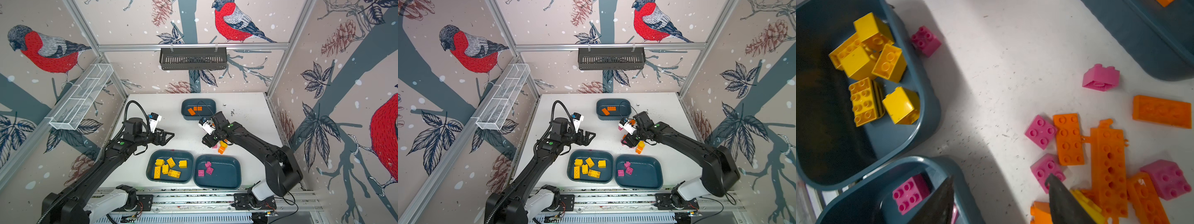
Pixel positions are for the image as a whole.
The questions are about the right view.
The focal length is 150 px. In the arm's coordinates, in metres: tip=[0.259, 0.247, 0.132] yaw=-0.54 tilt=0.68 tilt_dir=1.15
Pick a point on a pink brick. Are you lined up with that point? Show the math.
Pink brick: at (1042, 167)
Spot straight below the gripper: (1008, 155)
Offset right in the picture ≈ 0.043 m
Offset up in the picture ≈ -0.012 m
Picture right, in the arm's axes = (cos(yaw), sin(yaw)) = (cos(-0.54), sin(-0.54)) = (0.858, -0.514)
Picture up, in the arm's axes = (-sin(yaw), cos(yaw)) = (0.514, 0.858)
Move = offset right · picture right + offset up · picture up = 0.043 · (0.858, -0.514) + (-0.012) · (0.514, 0.858) = (0.031, -0.032) m
Target = tip + move = (0.259, 0.247) + (0.031, -0.032) = (0.290, 0.215) m
Length of the move = √(0.031² + (-0.032)²) = 0.045 m
Lined up (within 0.02 m)? 0.045 ≥ 0.02, so no
